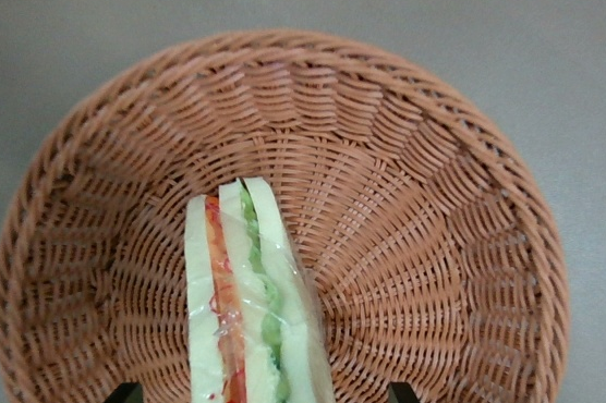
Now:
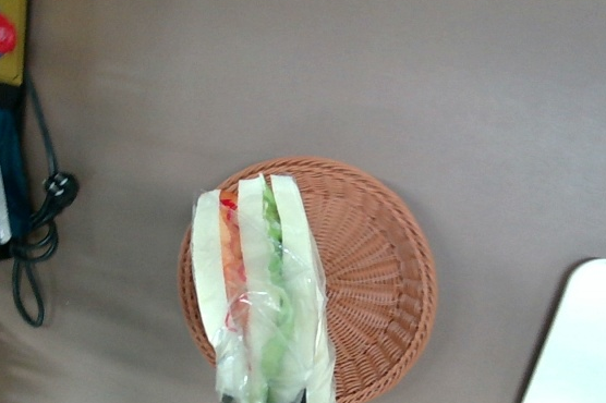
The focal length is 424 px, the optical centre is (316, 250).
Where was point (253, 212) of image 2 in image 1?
moved
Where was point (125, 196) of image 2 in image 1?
out of view
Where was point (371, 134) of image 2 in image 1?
[519, 92]
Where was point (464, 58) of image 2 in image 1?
out of view
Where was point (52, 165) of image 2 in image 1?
out of view
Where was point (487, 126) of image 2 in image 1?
out of view
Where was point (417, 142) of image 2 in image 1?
[593, 144]
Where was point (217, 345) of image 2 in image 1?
moved
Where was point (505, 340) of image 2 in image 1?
out of view
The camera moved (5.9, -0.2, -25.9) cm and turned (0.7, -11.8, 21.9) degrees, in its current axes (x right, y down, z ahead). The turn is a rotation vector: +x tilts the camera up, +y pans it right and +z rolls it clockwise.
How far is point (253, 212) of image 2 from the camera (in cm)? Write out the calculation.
In image 1: it moved, so can't triangulate
Depth by eye ≈ 19.7 cm
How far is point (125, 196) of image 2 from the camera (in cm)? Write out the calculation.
In image 1: out of view, so can't triangulate
Depth by eye ≈ 54.4 cm
